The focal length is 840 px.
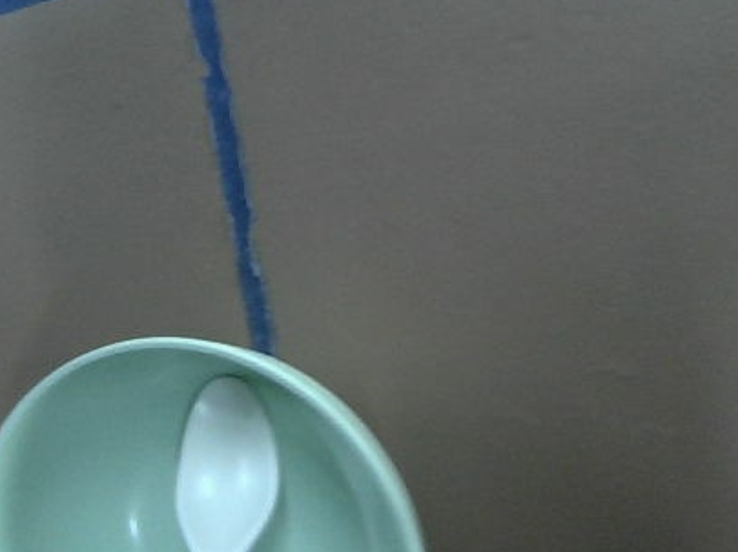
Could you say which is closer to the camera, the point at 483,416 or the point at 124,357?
the point at 124,357

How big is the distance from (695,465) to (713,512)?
1.4cm

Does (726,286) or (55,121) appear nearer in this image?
(726,286)

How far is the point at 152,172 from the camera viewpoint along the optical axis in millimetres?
285

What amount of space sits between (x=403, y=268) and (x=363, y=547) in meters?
0.09

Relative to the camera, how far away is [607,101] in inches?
9.94

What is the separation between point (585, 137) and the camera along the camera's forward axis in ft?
0.83

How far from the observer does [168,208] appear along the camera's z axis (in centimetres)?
28.5

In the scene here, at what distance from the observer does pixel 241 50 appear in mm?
276

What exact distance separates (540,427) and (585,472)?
0.71 inches

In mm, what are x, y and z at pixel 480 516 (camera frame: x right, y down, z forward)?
(34, 73, 269)

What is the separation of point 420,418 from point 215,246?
8.7cm

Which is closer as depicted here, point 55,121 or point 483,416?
point 483,416

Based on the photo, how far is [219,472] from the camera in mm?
270

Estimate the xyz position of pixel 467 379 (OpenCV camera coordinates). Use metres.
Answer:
(0.030, 0.032, 0.267)

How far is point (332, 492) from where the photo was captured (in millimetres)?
266

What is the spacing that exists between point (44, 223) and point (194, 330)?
0.228 feet

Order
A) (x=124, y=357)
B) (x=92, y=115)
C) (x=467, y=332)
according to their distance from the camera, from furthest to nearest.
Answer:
(x=92, y=115)
(x=467, y=332)
(x=124, y=357)

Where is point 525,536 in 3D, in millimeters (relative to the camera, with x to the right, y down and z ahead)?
(47, 78, 266)

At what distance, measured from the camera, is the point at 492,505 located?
0.27 metres

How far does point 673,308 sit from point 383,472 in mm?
96

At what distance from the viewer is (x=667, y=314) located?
25.3 centimetres

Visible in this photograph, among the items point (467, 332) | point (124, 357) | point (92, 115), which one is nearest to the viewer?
point (124, 357)
